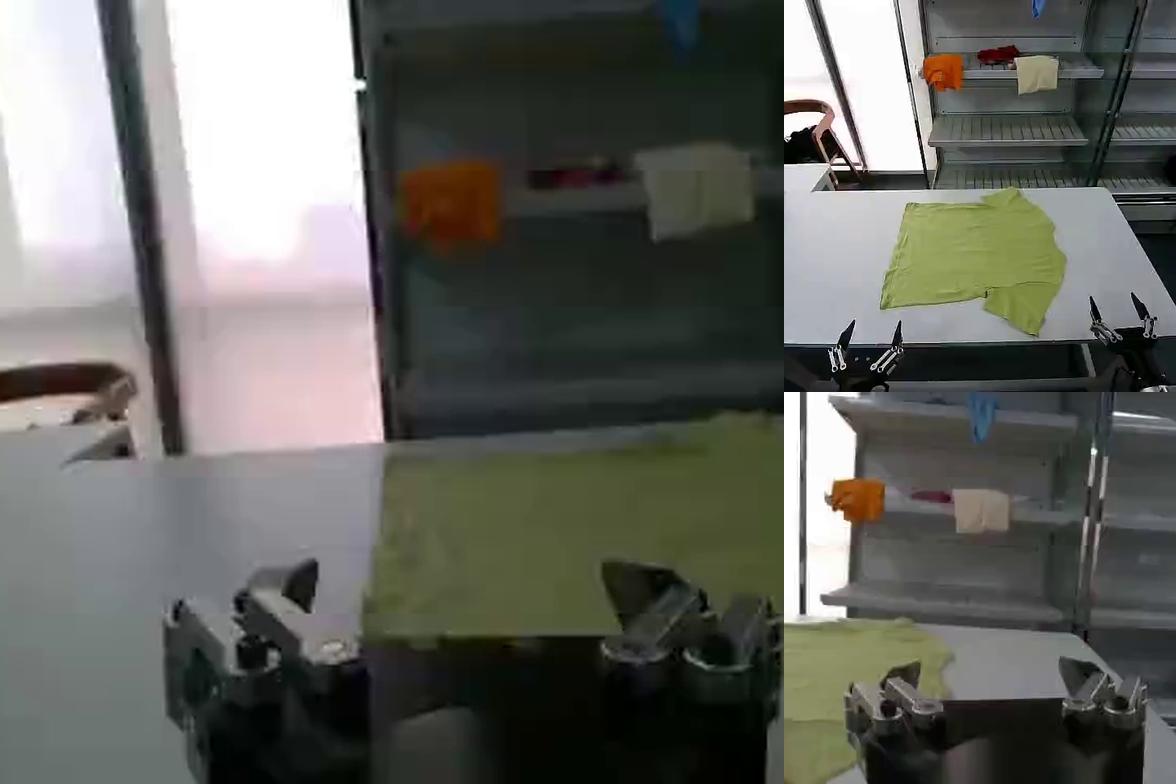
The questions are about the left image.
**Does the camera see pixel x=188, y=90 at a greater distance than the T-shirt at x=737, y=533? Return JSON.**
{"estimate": true}

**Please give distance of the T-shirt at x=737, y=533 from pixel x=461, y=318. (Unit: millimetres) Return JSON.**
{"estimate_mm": 1202}

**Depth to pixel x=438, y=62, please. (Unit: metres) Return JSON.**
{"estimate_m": 1.475}

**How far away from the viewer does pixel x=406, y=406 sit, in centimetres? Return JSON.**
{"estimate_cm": 135.0}

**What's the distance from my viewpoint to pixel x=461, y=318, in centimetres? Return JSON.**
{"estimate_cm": 166.7}

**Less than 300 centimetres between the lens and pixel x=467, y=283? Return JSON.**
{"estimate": true}

